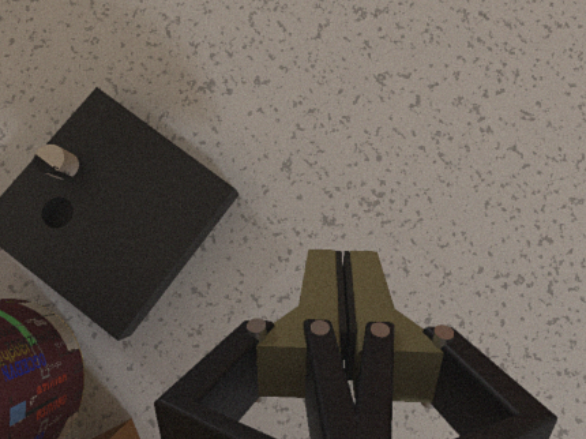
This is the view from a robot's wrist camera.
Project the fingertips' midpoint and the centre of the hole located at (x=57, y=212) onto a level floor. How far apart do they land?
12 cm
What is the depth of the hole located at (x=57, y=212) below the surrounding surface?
1 cm
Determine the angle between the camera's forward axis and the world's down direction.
6 degrees
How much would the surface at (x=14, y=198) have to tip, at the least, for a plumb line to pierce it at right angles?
0 degrees
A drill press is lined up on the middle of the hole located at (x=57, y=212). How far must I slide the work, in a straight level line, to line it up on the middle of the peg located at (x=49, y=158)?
2 cm
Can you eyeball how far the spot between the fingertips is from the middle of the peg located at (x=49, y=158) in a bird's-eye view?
13 cm
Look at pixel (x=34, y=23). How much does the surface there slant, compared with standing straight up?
90 degrees
